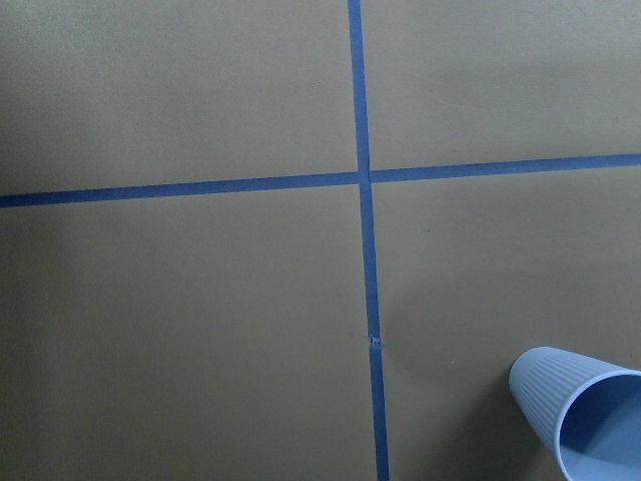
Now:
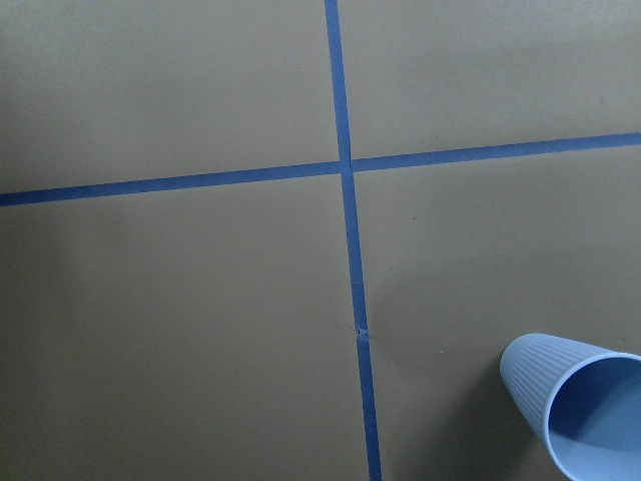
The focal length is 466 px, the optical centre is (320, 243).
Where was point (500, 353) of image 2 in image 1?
[509, 365]
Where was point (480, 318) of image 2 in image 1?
[491, 330]
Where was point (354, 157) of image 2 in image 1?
[372, 168]
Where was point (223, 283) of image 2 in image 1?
[240, 288]
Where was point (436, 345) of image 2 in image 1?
[447, 355]
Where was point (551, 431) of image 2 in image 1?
[561, 445]
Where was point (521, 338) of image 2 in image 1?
[531, 351]
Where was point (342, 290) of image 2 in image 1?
[356, 298]
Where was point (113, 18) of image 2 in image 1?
[139, 24]
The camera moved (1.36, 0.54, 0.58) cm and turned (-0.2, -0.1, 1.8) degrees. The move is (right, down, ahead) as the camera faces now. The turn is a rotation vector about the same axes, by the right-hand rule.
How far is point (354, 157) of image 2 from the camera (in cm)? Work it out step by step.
Same point in image 1: (372, 168)
Lens distortion: small
With the camera's turn undone = (372, 168) rotated by (0.2, 0.1, -1.8) degrees = (370, 165)
Disparity in x = 370 - 354 = 16 px
Pixels from centre = 370 - 320 = 50 px
Depth = (focal length * move right - pixels from centre * move ahead) / disparity = (466 * 1.36 - 50 * 0.58) / 16 = (633.76 - 29) / 16 = 604.76 / 16 = 37.8 cm
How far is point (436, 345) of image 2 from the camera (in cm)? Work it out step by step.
Same point in image 1: (447, 355)
Lens distortion: small
With the camera's turn undone = (447, 355) rotated by (0.2, 0.1, -1.8) degrees = (451, 349)
Disparity in x = 451 - 436 = 15 px
Pixels from centre = 451 - 320 = 131 px
Depth = (focal length * move right - pixels from centre * move ahead) / disparity = (466 * 1.36 - 131 * 0.58) / 15 = (633.76 - 75.98) / 15 = 557.78 / 15 = 37.2 cm
